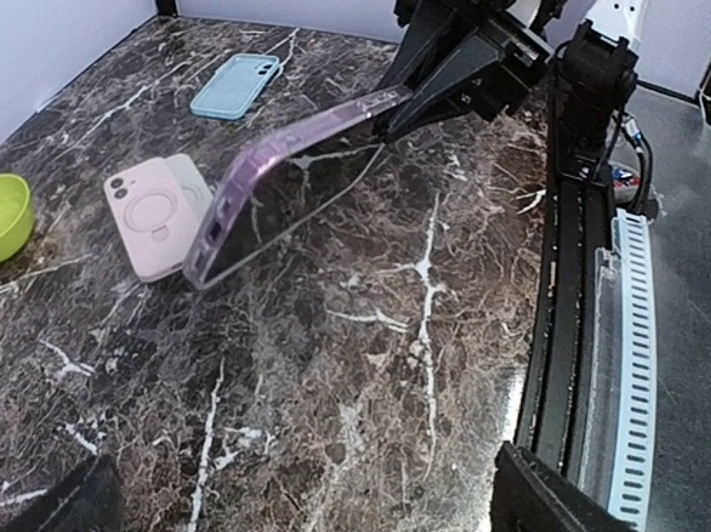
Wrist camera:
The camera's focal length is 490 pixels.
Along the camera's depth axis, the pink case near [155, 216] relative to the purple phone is farther.
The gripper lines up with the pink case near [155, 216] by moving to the left.
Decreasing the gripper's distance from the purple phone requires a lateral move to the left.
